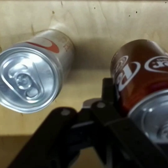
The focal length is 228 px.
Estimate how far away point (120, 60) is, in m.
0.17
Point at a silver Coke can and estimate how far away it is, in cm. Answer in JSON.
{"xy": [32, 71], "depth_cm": 17.8}
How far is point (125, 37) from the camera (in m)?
0.28
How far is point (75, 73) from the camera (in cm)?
29.4
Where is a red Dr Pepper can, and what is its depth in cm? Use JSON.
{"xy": [162, 86], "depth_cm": 12.2}
